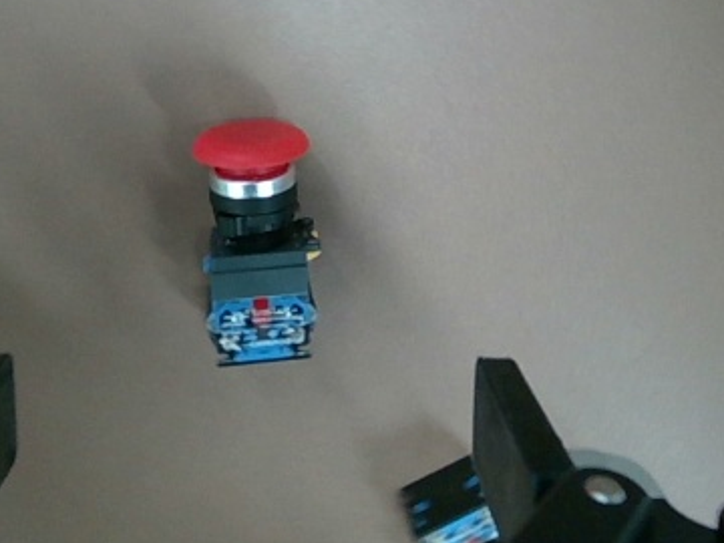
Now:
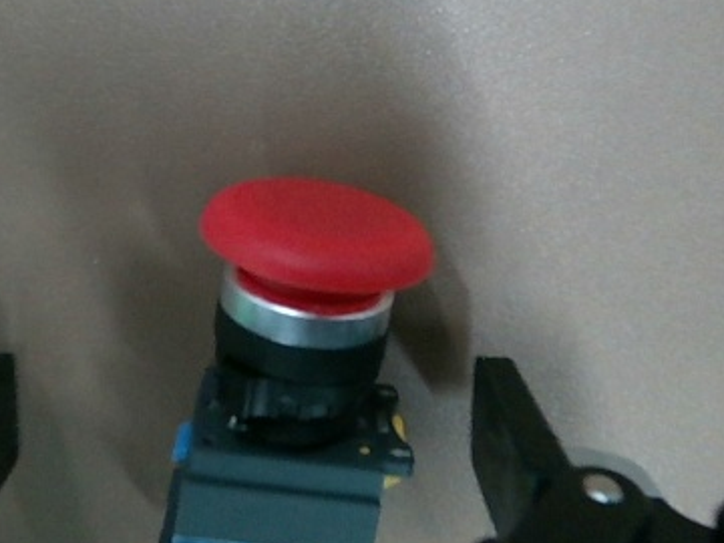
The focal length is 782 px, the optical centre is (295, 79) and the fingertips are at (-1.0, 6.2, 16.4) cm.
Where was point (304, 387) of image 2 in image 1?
[258, 217]
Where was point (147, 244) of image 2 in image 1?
[163, 170]
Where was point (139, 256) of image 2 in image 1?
[161, 178]
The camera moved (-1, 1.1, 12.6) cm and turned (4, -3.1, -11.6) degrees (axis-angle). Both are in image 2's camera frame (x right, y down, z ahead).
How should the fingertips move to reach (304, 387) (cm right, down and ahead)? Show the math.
In image 1: (258, 217)
Lens distortion: small
Corrected for the turn = (258, 217) rotated by (-4, 3.1, 11.6) degrees = (267, 267)
Parallax in y = 267 - 387 = -120 px
Pixels from centre = 267 - 79 = 188 px
Depth = (focal length * move down - pixels from centre * move ahead) / parallax = (782 * 1.1 - 188 * 12.6) / (-120) = (860.2 - 2368.8) / (-120) = -1508.6 / (-120) = 12.6 cm
Right of the camera = (x - centre x) * depth / focal length = (304 - 295) * 12.6 / 782 = 0.1 cm
Down from the camera = (y - centre y) * depth / focal length = (387 - 79) * 12.6 / 782 = 5.0 cm
Offset = (right, down, depth) - fingertips = (0.1, 5.0, 12.6) - (-1.0, 6.2, 16.4) = (1.1, -1.2, -3.8) cm
Is that point where the fingertips would close? maybe
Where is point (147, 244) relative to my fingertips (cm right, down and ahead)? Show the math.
In image 1: (163, 170)
Lens distortion: small
Corrected for the turn = (163, 170) rotated by (-4, 3.1, 11.6) degrees = (184, 200)
Parallax in y = 200 - 244 = -44 px
Pixels from centre = 200 - 79 = 121 px
Depth = (focal length * move down - pixels from centre * move ahead) / parallax = (782 * 1.1 - 121 * 12.6) / (-44) = (860.2 - 1524.6) / (-44) = -664.4 / (-44) = 15.1 cm
Right of the camera = (x - centre x) * depth / focal length = (147 - 295) * 15.1 / 782 = -2.9 cm
Down from the camera = (y - centre y) * depth / focal length = (244 - 79) * 15.1 / 782 = 3.2 cm
Offset = (right, down, depth) - fingertips = (-2.9, 3.2, 15.1) - (-1.0, 6.2, 16.4) = (-1.9, -3.0, -1.3) cm
Is that point where the fingertips would close? no
